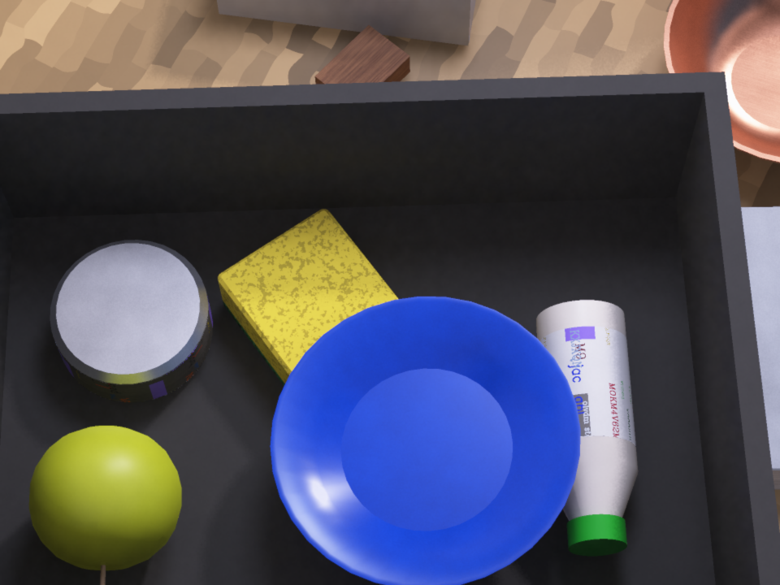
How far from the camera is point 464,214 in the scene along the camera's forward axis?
1077 mm

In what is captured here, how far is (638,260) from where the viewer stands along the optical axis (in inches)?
41.89

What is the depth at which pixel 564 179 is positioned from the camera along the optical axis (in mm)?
1057

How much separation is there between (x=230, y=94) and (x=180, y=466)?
0.660 ft

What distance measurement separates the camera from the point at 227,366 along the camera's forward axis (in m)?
1.040

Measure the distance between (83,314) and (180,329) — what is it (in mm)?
53

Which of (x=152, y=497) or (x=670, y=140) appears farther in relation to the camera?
(x=670, y=140)

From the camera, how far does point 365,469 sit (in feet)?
3.190

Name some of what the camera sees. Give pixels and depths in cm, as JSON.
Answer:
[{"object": "can", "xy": [132, 321], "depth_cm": 101.4}]

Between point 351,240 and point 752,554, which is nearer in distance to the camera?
point 752,554

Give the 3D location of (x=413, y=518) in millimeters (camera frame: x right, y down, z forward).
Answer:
(12, 114, 959)

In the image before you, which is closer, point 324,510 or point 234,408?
point 324,510

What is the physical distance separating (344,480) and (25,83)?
1.075ft

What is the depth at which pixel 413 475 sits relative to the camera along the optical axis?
969 mm

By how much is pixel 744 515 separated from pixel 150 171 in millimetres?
370

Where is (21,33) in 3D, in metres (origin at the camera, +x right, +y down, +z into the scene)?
(-0.220, -0.154, 1.134)

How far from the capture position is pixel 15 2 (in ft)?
3.751

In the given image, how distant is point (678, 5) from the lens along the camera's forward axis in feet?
3.570
